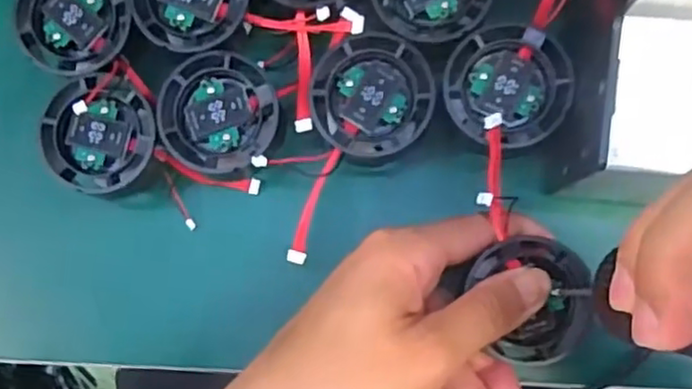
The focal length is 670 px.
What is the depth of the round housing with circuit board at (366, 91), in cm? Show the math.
Opposite edges: (373, 34), (373, 164)
True span: about 5.7 cm
Span in the image = 164 - 34 = 130 px
Depth = focal length * true span / span in the image = 670 * 5.7 / 130 = 29.4 cm
